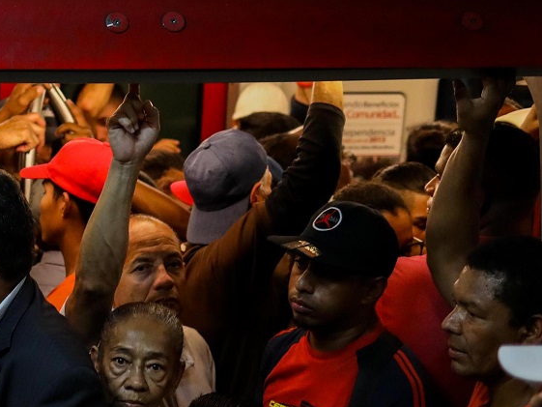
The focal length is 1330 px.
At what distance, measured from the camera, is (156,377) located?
324 cm

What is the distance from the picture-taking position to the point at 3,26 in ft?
10.1

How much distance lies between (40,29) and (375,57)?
79 cm

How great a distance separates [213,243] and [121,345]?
1132 millimetres

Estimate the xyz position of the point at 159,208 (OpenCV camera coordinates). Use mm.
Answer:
(-446, 19, 5361)

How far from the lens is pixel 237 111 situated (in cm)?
694

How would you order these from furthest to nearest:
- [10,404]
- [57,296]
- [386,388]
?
1. [57,296]
2. [386,388]
3. [10,404]

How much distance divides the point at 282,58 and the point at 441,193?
56 centimetres

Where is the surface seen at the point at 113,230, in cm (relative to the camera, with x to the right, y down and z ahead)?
(-40, 7, 339)

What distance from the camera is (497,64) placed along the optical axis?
326 centimetres

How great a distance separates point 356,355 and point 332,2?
89 cm

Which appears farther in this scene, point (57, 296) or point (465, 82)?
point (57, 296)

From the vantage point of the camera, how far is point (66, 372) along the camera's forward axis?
108 inches

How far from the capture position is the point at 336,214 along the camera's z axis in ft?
11.6

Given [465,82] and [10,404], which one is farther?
[465,82]

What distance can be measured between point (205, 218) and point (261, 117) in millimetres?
1414

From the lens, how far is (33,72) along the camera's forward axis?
3.09m

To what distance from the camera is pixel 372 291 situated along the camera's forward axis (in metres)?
3.49

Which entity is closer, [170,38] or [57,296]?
[170,38]

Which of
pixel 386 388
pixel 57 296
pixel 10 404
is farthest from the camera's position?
pixel 57 296

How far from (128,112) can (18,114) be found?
2170mm

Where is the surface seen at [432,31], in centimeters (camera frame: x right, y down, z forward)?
(38, -41, 325)

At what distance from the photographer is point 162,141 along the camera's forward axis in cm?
643
